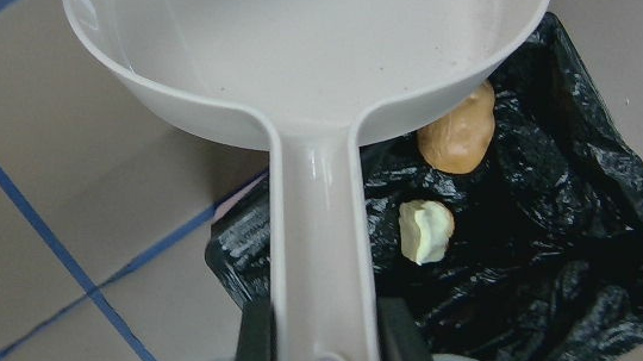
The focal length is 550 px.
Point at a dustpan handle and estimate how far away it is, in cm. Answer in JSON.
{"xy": [323, 284], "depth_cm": 16.0}
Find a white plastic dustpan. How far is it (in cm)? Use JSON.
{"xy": [307, 32], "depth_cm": 25.3}
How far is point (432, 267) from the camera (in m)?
0.473
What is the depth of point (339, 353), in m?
0.150
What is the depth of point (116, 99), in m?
0.468
